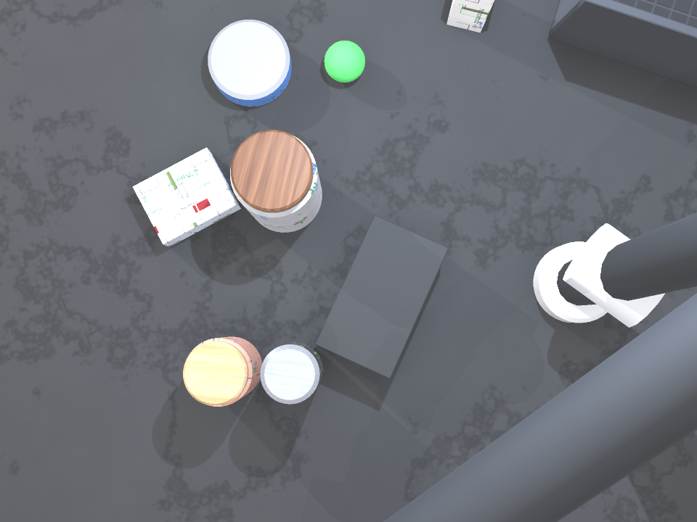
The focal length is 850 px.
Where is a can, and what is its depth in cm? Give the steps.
Location: (292, 372)
Opposite edges: (265, 358), (318, 384)
Size in pixels = sqrt((318 - 265)^2 + (384 - 358)^2) = 59 px
Physical size: about 5.3 cm
Depth = focal length * physical size / size in pixels = 850 * 5.3 / 59 = 76.4 cm
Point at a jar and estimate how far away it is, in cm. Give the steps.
Location: (222, 370)
Opposite edges: (203, 342), (240, 397)
Size in pixels = sqrt((240 - 203)^2 + (397 - 342)^2) = 66 px
Physical size: about 6.1 cm
Depth = focal length * physical size / size in pixels = 850 * 6.1 / 66 = 78.6 cm
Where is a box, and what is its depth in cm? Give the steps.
Location: (382, 296)
Opposite edges: (352, 361), (411, 231)
Size in pixels = sqrt((411 - 352)^2 + (361 - 231)^2) = 143 px
Physical size: about 13.8 cm
Depth = focal length * physical size / size in pixels = 850 * 13.8 / 143 = 82.0 cm
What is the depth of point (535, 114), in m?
0.91
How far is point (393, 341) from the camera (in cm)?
82.5
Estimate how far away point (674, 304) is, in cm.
89.3
